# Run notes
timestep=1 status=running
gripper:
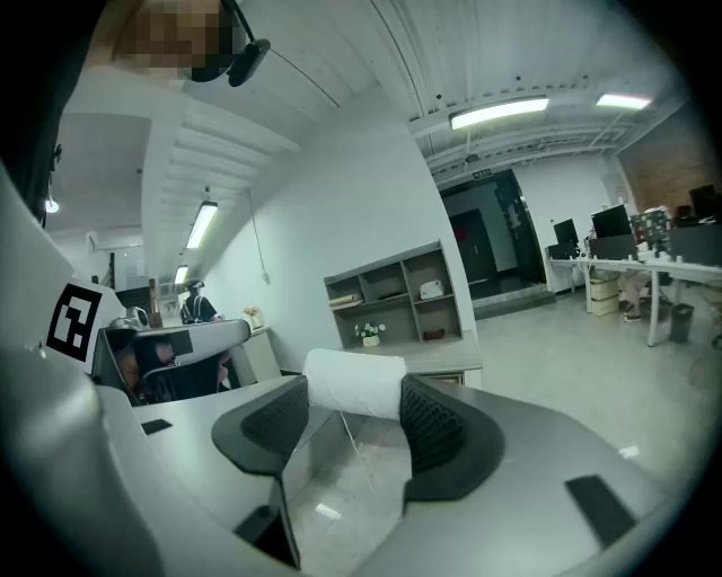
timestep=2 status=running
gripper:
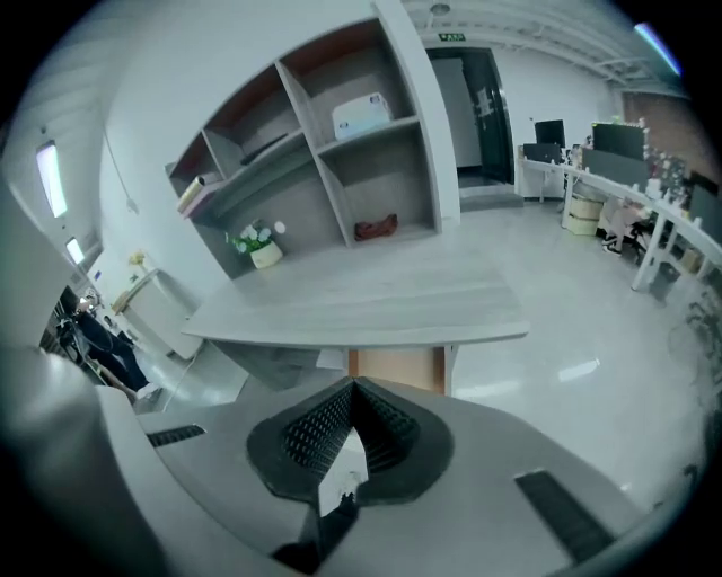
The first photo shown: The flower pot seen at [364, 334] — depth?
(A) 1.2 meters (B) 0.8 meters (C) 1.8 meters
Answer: (A)
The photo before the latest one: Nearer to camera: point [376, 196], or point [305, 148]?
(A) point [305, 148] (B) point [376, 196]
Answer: (B)
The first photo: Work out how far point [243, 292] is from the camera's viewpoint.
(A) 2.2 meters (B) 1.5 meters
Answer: (A)
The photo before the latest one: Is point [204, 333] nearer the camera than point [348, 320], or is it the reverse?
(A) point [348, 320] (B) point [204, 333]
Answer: (B)
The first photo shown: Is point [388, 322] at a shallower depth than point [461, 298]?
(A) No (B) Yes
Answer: (A)
